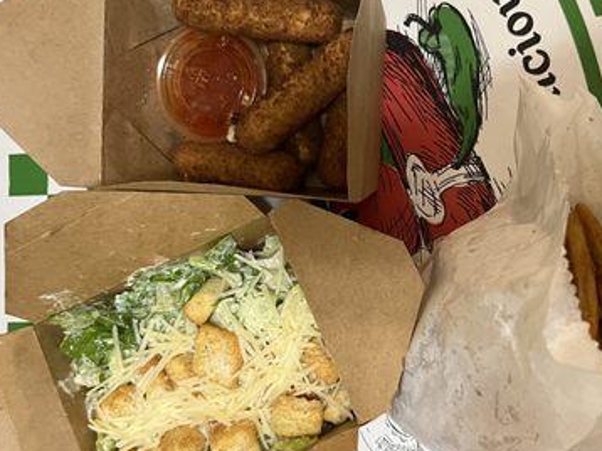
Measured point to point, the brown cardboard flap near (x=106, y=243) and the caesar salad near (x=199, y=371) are 81 mm apart.
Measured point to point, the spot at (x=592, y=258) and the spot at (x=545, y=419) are 77 mm apart.
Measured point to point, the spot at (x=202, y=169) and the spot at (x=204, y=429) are 138 mm apart.
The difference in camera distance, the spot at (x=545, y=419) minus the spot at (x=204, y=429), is -111 mm.
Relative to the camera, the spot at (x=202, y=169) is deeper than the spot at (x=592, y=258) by 93 mm.
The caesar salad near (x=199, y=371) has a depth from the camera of 601 mm.
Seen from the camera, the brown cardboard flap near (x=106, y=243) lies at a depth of 583 mm.
